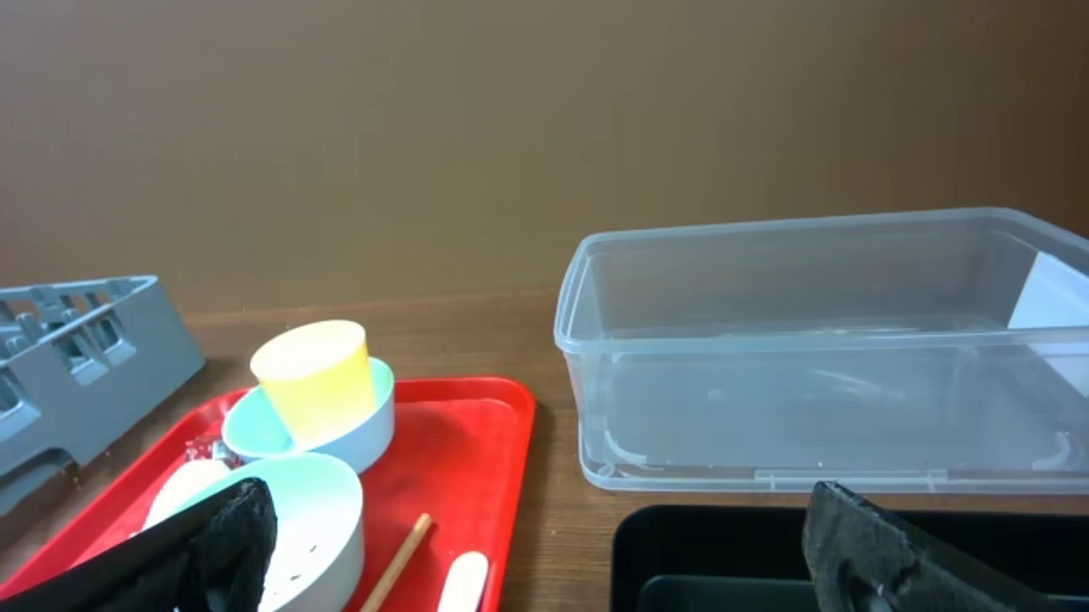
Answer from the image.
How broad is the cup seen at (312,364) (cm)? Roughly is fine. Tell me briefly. Around 7 cm across.
